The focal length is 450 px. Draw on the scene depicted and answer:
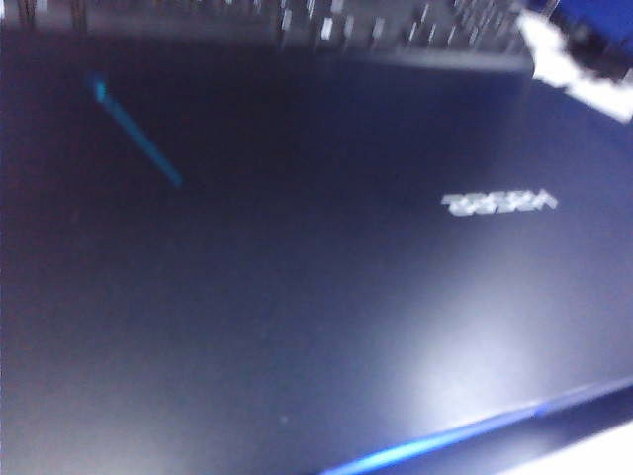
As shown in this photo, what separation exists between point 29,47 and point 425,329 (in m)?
0.24

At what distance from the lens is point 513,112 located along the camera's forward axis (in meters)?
0.33

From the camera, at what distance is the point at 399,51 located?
0.33 meters

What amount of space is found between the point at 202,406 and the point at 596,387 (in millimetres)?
158

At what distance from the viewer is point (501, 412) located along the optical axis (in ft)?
0.55

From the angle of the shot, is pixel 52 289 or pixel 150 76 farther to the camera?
pixel 150 76

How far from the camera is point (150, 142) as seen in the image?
0.21m

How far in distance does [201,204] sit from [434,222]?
113 millimetres

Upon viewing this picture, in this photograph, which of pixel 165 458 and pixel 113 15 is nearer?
pixel 165 458

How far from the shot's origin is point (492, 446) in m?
0.16

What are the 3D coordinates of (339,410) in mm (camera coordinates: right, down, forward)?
(5, 58, 151)

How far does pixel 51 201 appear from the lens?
0.17 m

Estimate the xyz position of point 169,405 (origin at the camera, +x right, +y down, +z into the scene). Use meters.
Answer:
(-0.048, 0.051, 0.138)

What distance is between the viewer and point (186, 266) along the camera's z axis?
171 mm

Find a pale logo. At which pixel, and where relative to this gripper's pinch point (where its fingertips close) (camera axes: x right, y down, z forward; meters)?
(499, 203), offset (0.107, -0.058, 0.156)

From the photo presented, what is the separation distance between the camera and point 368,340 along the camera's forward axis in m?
0.17

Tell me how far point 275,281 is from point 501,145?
192mm

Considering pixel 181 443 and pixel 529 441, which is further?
pixel 529 441
